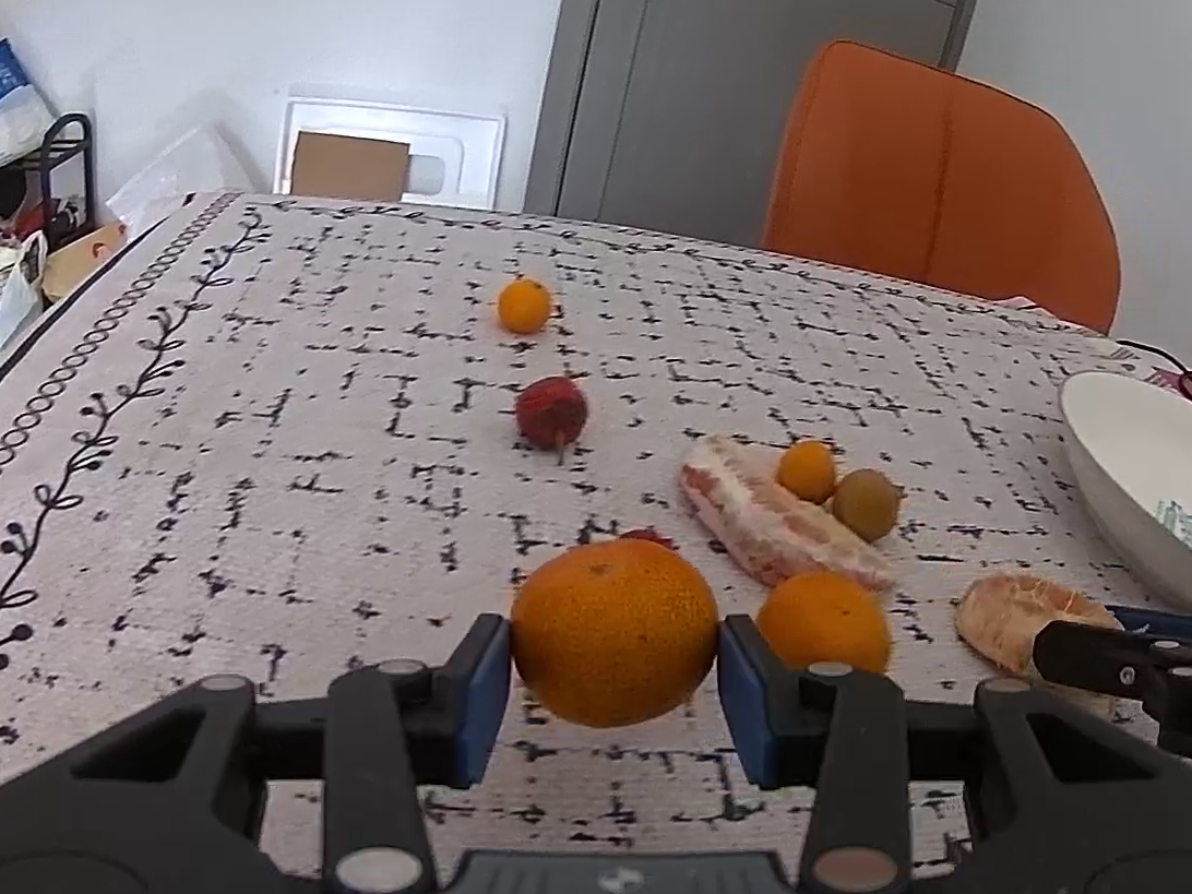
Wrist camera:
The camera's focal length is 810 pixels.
Operator: If a gripper meant to grasp the leftmost of the red fruit located at (x=550, y=408) or the brown-green fruit located at (x=866, y=502) in the image slipped onto the other one, which did it end up grasping?
Robot: the brown-green fruit
Operator: To slide the red fruit located at (x=550, y=408) toward the firm orange located at (x=811, y=620), which way should I push it, right or left, from the camera's view?
Robot: right
Operator: If the photo were rotated 90 degrees counterclockwise, would the large orange located at (x=611, y=626) appear above or below the firm orange located at (x=811, y=620)?
Robot: below
Operator: In which direction, rightward or leftward from the camera, would a sideways sweep of the large orange located at (x=611, y=626) bring it into contact with the brown-green fruit located at (x=866, y=502)?
Robot: rightward
